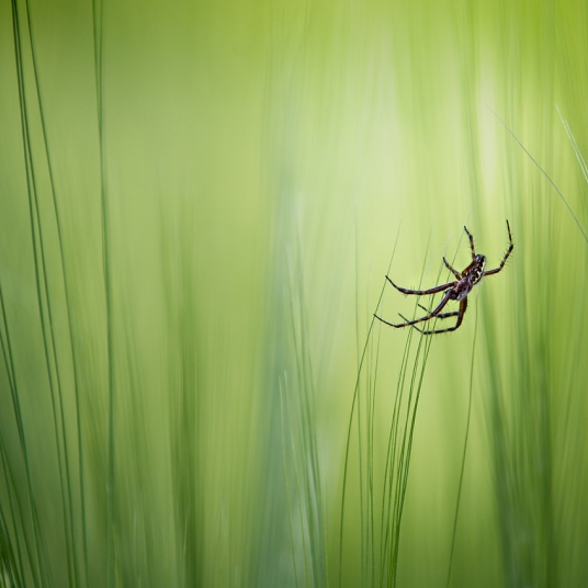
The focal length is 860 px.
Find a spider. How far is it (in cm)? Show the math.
Pixel: (452, 289)
Edge pixels: (391, 327), (511, 238)
Size in pixels = sqrt((511 - 391)^2 + (327 - 238)^2) = 149 px
True size: about 2.6 cm
Depth = focal length * true size / size in pixels = 860 * 2.6 / 149 = 15.0 cm
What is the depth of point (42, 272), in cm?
16.3
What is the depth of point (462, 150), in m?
0.157
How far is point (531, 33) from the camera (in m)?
0.154
